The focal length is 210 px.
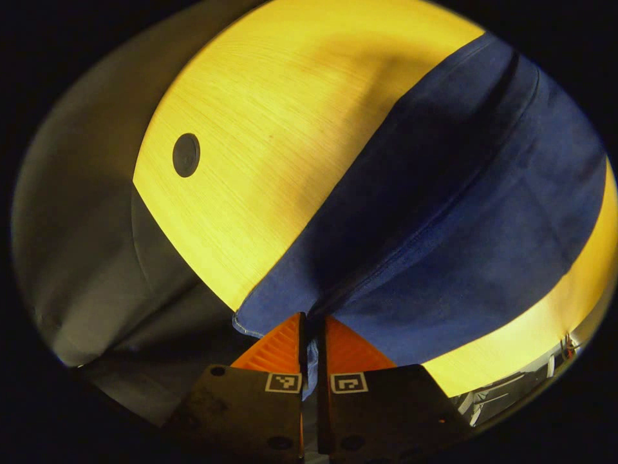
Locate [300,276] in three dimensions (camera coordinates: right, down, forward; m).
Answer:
(-0.007, 0.041, 0.166)

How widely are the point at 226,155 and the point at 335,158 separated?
0.091 m

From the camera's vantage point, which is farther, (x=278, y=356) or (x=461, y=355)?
(x=461, y=355)

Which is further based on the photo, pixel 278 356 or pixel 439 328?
pixel 439 328

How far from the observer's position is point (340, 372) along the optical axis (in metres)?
0.067

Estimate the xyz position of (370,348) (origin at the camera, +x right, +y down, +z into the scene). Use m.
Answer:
(0.031, 0.067, 0.086)

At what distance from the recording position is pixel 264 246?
6.80 inches

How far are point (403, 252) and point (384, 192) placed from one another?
4.5 cm

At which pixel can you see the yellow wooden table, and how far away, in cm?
(263, 128), 13.3 cm

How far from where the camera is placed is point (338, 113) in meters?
0.113

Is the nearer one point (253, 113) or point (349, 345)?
point (349, 345)

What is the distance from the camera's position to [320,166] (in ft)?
0.433

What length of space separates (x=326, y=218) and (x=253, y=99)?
120 millimetres

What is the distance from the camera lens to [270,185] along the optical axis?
15.0cm

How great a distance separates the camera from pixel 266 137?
135 millimetres

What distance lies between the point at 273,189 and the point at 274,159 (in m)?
0.025

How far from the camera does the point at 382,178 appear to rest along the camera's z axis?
11.8 cm

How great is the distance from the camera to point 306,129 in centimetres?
12.4
